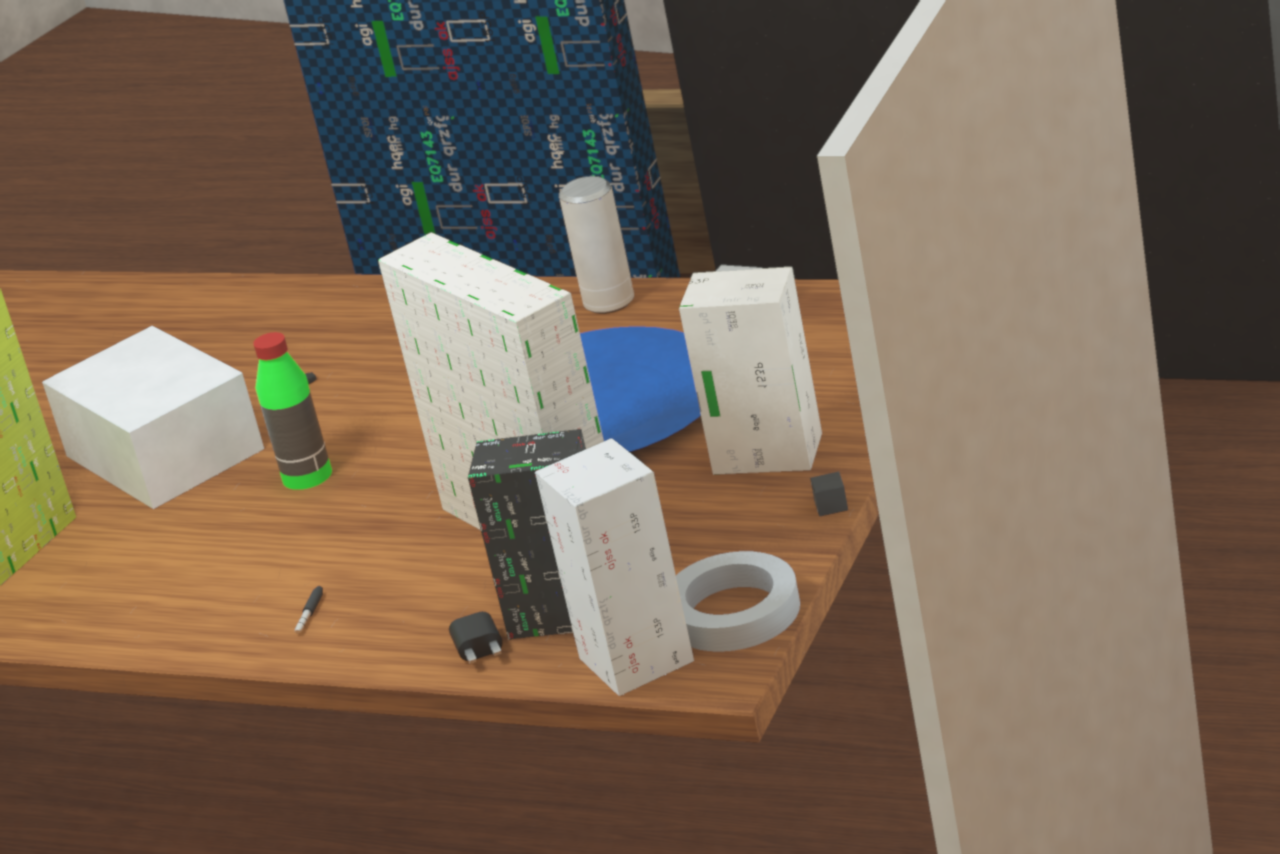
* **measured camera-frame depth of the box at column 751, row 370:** 2.67 m
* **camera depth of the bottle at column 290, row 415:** 2.82 m
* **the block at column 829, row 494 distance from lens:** 2.64 m
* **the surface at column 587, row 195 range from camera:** 2.99 m
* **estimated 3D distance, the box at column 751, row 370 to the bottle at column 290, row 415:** 0.45 m
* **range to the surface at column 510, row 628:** 2.56 m
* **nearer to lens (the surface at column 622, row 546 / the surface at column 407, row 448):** The surface at column 622, row 546
